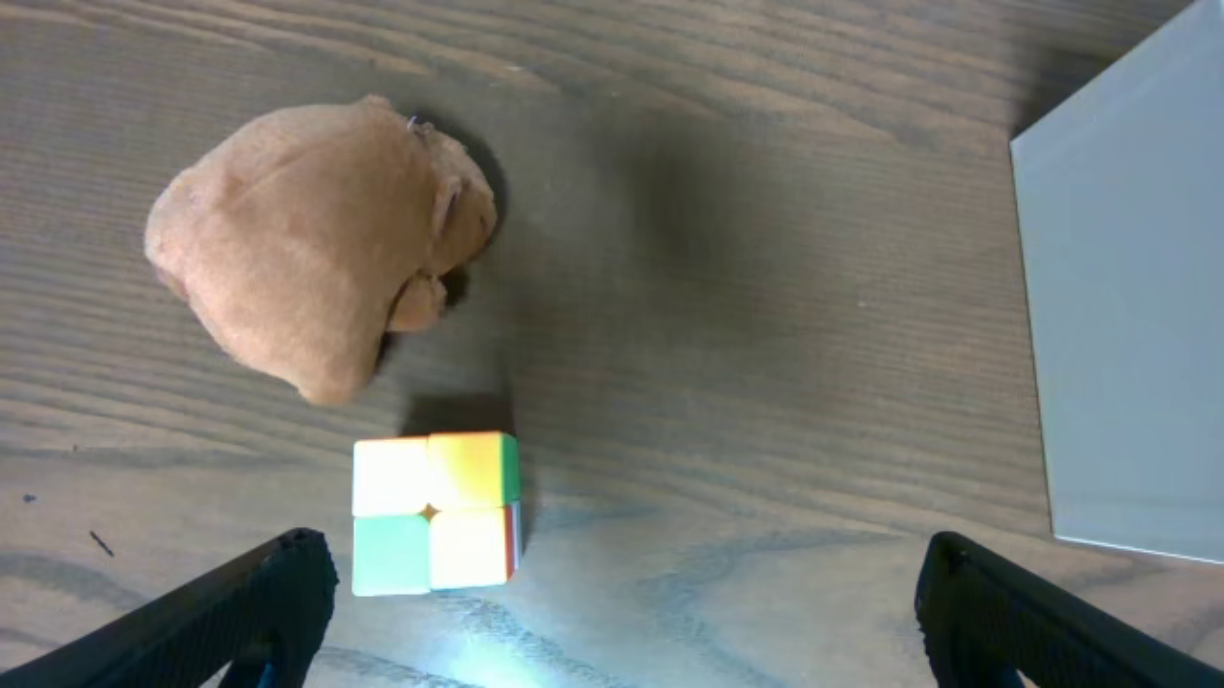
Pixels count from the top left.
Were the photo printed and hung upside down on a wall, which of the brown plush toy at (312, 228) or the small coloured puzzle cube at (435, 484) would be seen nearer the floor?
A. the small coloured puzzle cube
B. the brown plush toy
B
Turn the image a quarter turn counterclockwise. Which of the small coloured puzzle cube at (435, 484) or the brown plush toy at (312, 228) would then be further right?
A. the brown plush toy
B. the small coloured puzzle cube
B
